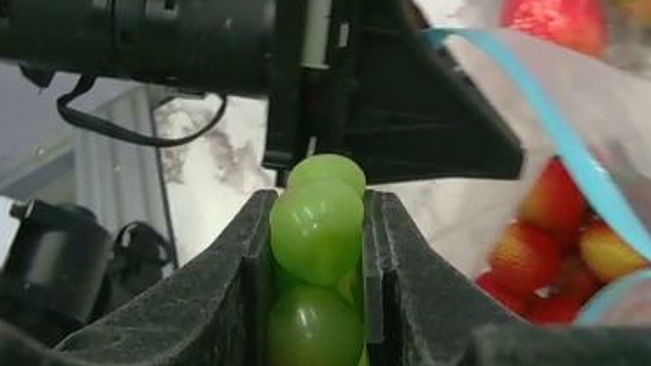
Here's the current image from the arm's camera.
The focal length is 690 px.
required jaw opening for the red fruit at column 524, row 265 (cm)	3.4
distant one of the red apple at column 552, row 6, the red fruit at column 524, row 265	red apple
